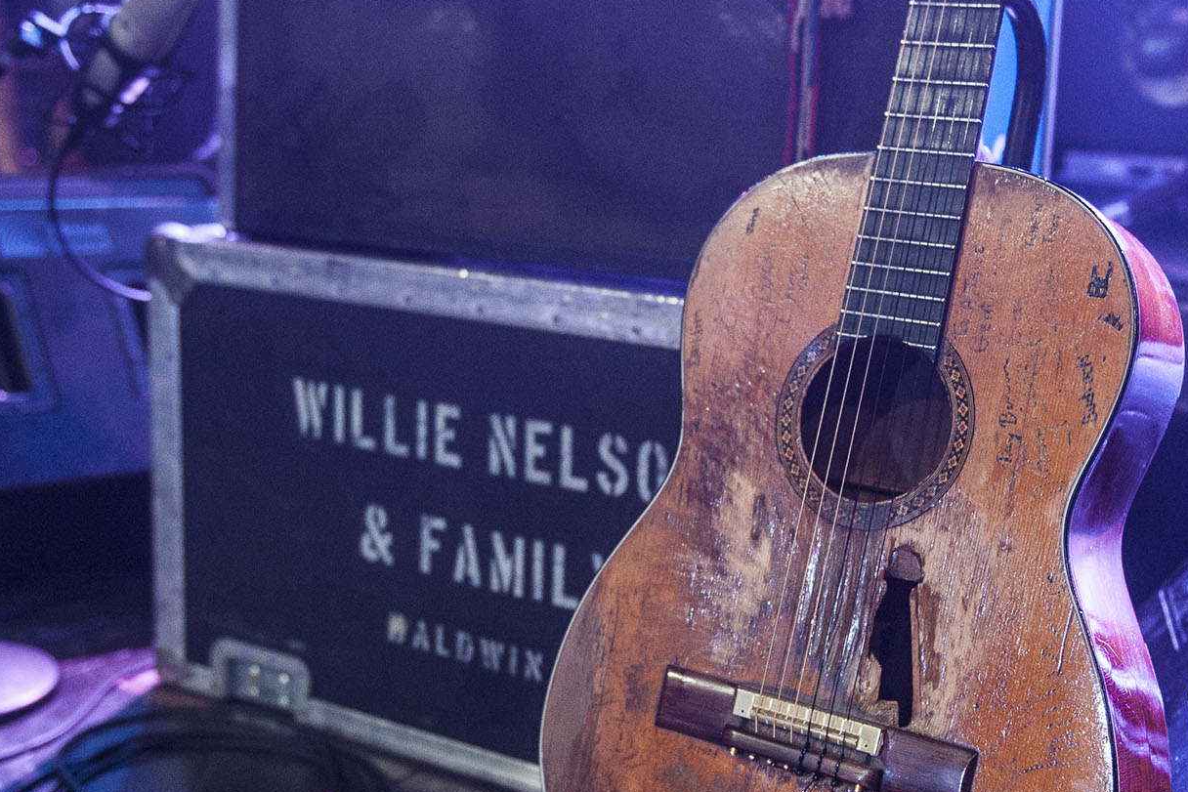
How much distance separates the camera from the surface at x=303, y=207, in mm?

1772 mm

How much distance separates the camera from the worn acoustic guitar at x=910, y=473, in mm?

1109 mm

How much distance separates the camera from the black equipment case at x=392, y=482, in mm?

1652 mm

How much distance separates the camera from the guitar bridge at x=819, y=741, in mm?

1050 mm

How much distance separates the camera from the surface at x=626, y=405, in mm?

1504 mm

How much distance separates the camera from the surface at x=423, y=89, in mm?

1672 mm

